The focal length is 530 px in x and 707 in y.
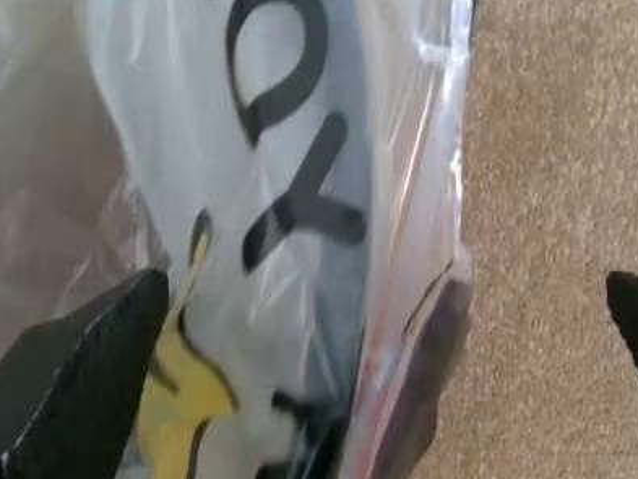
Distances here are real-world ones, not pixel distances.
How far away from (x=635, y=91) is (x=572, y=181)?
63mm

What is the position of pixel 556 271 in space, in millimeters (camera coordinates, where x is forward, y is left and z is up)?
(330, -151, -16)

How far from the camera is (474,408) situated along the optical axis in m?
0.321

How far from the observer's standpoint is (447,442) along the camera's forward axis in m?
0.321

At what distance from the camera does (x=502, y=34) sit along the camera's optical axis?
1.232 feet

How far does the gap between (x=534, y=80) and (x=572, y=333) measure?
13.4 cm

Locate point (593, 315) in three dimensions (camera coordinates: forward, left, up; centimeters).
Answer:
(31.8, -17.0, -3.5)

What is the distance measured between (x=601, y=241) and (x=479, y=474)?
135mm

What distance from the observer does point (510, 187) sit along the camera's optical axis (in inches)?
13.74

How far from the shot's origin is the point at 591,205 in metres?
0.334

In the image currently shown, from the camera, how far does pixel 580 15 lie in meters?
0.366

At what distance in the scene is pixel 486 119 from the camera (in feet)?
1.192

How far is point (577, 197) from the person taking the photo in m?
0.338

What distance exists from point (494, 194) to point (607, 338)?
9.7cm

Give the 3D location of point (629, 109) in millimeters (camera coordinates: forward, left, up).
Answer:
(343, -205, 64)

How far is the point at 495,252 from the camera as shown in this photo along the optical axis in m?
0.341

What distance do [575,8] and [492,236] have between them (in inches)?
5.45

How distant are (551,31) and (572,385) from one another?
185mm
